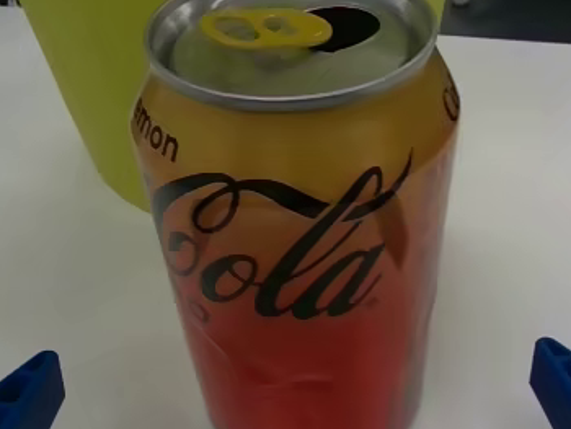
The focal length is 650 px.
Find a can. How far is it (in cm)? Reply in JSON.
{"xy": [297, 170], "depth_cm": 10.3}
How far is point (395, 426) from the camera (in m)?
0.167
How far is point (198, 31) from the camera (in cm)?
11.6
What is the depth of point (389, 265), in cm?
11.9
